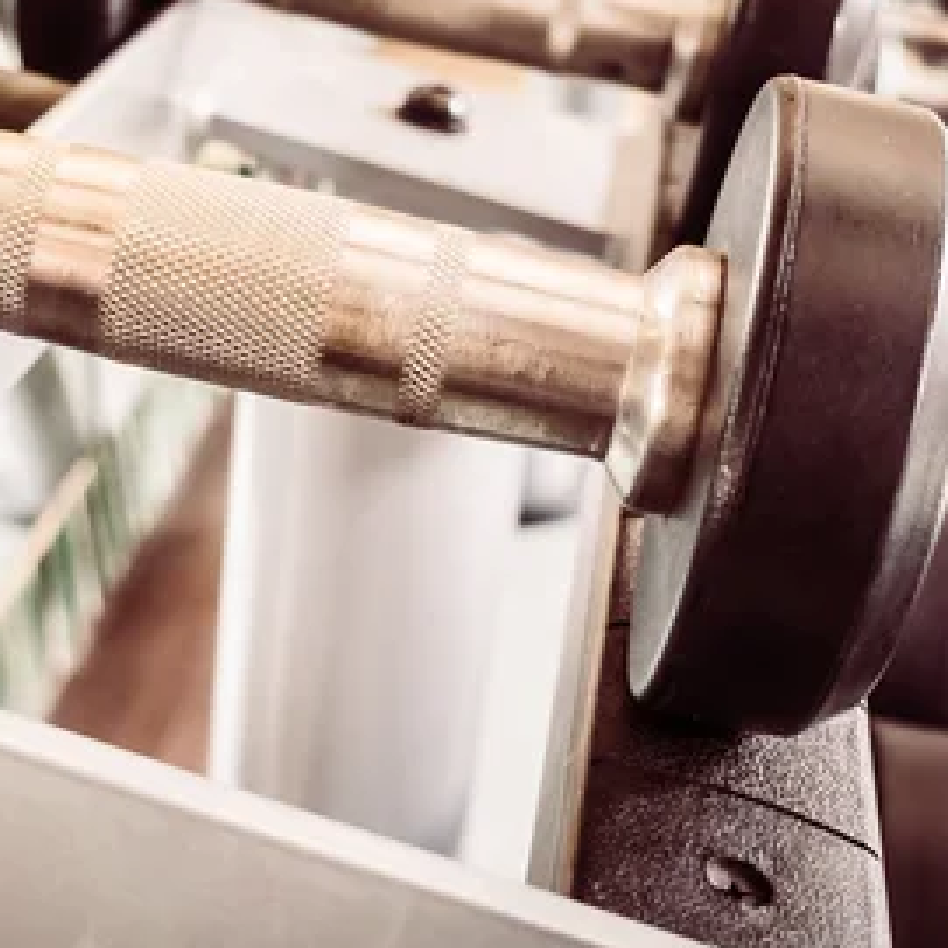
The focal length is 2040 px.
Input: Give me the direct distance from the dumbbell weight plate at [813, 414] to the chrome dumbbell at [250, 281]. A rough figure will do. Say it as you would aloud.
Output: Nine centimetres.
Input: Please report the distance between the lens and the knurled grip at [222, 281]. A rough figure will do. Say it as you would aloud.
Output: Thirty-three centimetres.
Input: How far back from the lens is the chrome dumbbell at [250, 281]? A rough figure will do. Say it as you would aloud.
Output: Thirty-three centimetres.
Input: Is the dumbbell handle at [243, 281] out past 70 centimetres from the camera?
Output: No.
